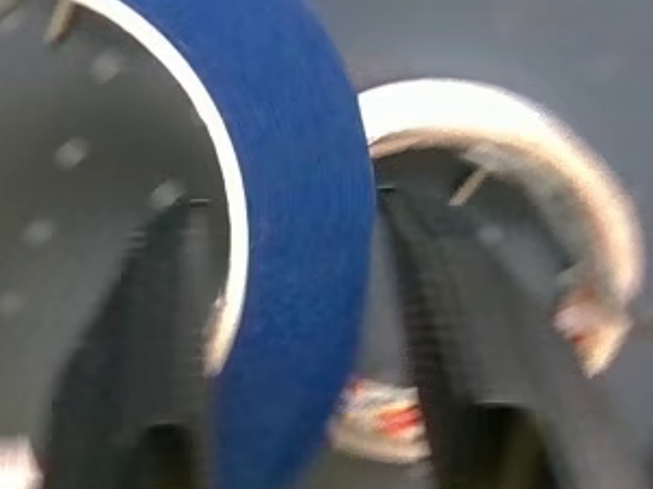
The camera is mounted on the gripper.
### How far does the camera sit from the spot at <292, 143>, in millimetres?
113 millimeters

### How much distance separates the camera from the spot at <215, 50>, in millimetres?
110 millimeters

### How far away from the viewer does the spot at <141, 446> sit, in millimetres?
83 millimeters

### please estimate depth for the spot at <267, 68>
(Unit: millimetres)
111 millimeters

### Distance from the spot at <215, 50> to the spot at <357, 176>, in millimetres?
26 millimeters

